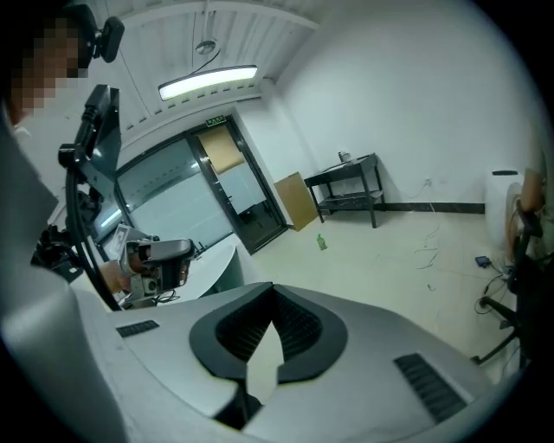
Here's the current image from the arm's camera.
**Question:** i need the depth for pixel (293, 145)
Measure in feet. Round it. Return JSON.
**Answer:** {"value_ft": 7}

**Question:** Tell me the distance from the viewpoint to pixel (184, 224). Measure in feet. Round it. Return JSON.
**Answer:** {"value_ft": 6}

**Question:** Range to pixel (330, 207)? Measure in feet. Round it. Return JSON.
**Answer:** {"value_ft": 6}

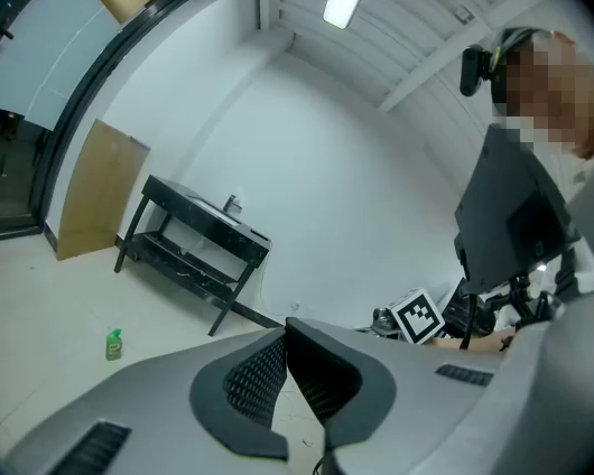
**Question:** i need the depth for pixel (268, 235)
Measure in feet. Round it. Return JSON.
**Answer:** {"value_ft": 5}

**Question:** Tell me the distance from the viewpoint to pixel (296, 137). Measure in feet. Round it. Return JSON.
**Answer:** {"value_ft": 5}

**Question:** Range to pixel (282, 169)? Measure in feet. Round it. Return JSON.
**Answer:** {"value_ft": 5}

